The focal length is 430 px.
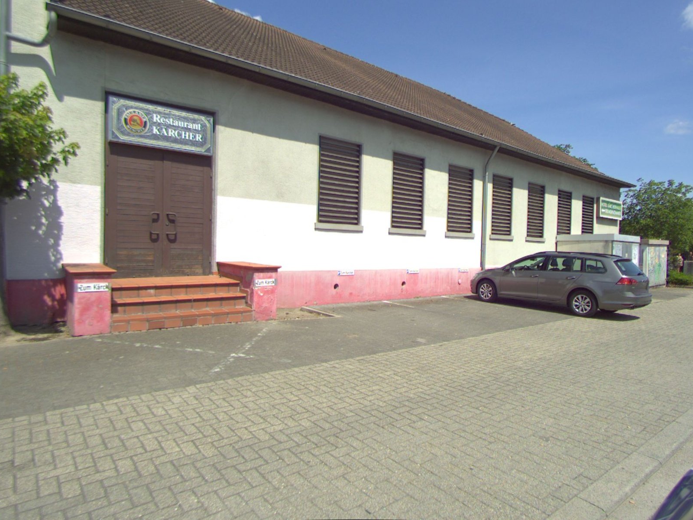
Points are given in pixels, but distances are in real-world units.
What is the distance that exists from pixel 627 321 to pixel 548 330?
270 centimetres

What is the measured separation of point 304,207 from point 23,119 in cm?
552

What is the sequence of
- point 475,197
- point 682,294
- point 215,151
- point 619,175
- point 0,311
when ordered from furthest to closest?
point 619,175 > point 682,294 > point 475,197 > point 215,151 > point 0,311

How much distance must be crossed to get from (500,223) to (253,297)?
10.7 meters

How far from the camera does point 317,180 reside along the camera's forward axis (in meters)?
10.3

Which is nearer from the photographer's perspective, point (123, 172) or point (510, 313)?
point (123, 172)

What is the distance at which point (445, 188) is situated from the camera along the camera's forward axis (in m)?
13.1

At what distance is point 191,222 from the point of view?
8.57 m

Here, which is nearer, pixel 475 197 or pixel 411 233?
pixel 411 233

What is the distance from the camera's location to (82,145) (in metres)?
7.36

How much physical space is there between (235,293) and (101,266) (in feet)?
7.00

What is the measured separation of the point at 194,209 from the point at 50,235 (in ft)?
7.83

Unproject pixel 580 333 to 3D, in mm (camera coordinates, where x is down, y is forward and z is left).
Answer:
(1288, 7751, -4272)

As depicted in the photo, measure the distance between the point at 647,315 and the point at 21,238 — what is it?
42.6 feet

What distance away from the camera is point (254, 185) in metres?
9.31

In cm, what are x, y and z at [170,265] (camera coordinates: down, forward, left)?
(10, 836, 337)

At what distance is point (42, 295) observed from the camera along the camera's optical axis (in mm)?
7067

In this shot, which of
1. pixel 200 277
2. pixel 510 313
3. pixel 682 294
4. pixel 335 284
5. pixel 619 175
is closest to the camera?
pixel 200 277

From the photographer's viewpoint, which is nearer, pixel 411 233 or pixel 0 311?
pixel 0 311

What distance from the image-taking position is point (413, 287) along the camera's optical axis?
12.3m

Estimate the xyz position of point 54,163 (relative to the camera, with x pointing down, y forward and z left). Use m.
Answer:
(-1.38, 6.54, 4.36)

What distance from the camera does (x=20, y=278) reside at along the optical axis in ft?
22.7

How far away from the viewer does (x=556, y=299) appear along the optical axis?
1050cm
